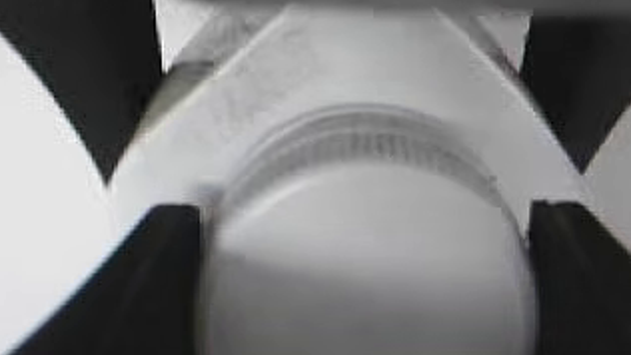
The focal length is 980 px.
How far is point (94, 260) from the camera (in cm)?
23.1
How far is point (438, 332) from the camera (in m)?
0.107
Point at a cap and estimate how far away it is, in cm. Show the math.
Position in the image: (364, 322)
Edge pixels: (200, 293), (532, 293)
Apparent size = 532 - 200 = 332 px
Actual size ≈ 3.6 cm
Distance from the camera = focal length × actual size / apparent size = 980 × 3.6 / 332 = 10.6 cm
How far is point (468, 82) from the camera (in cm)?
12.8
